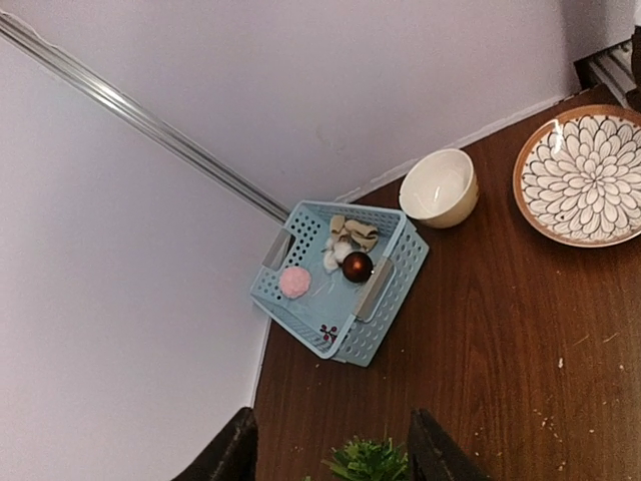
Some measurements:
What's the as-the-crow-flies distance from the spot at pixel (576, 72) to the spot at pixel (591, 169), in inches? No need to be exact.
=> 10 in
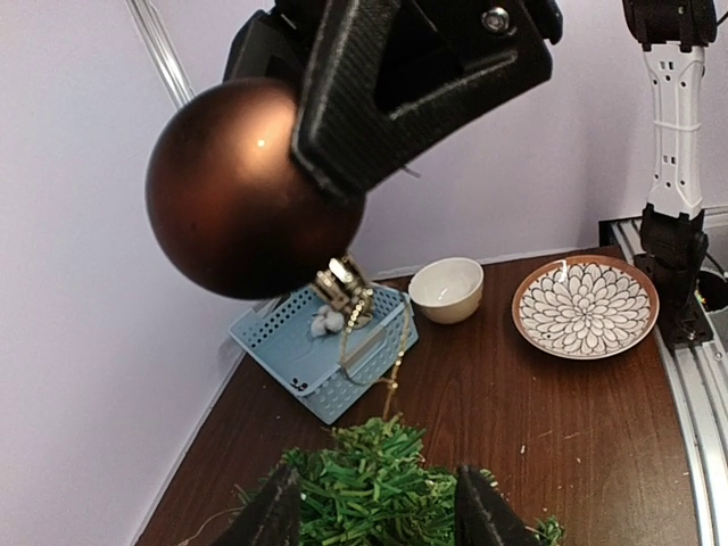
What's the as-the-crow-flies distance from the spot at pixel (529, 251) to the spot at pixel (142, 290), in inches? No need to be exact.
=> 28 in
